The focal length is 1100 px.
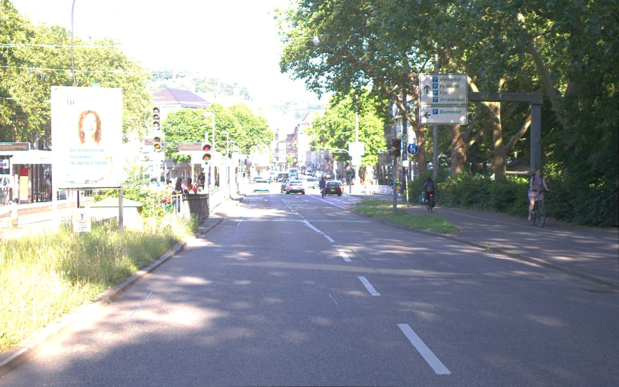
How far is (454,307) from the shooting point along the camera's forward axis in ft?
43.9

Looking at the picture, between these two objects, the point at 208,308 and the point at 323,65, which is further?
the point at 323,65

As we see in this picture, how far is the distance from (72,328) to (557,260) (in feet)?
40.6

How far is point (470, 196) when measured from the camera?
180ft

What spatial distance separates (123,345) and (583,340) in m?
4.47

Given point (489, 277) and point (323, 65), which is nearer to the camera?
point (489, 277)

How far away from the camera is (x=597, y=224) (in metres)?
32.9

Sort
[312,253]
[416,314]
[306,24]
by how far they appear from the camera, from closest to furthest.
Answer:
[416,314], [312,253], [306,24]

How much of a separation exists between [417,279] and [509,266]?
3.51m

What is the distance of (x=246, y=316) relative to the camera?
1236 cm

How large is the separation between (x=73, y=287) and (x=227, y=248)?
37.4 feet

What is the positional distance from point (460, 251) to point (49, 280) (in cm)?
1248

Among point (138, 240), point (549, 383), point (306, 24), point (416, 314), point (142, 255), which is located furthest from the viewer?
point (306, 24)

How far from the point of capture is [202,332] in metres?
11.0

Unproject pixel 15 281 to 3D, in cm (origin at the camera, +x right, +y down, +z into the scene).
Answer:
(-320, 100, 1210)

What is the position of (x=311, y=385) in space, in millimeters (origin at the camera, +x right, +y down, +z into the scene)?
(29, 1459, 8289)

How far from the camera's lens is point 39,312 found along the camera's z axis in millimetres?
11217

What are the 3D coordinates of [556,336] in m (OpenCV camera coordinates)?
(2.48, 1.46, 11.01)

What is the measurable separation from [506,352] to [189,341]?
9.93ft

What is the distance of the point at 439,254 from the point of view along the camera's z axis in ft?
74.2

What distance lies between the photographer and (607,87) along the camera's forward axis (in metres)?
30.6

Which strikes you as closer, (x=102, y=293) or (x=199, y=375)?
(x=199, y=375)

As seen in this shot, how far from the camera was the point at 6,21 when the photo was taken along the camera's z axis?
75.1 m
